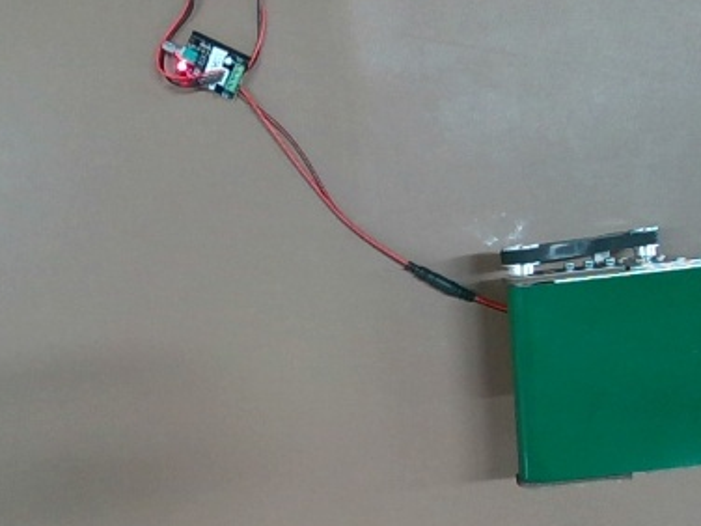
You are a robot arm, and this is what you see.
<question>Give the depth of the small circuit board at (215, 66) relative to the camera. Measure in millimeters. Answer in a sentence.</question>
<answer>From the viewpoint of this photo, the small circuit board at (215, 66) is 556 mm away.</answer>
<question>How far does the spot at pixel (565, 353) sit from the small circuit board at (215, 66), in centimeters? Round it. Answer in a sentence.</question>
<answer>In the real scene, the small circuit board at (215, 66) and the spot at pixel (565, 353) are separated by 34 cm, point to point.</answer>
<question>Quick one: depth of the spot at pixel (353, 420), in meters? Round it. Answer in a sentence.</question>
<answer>Along the camera's viewing axis, the spot at pixel (353, 420) is 0.59 m out.</answer>
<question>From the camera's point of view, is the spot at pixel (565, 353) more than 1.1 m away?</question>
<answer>No</answer>
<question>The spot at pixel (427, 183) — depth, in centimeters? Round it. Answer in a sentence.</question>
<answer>In camera coordinates, the spot at pixel (427, 183) has a depth of 58 cm.</answer>
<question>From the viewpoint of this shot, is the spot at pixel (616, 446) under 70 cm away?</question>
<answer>Yes</answer>
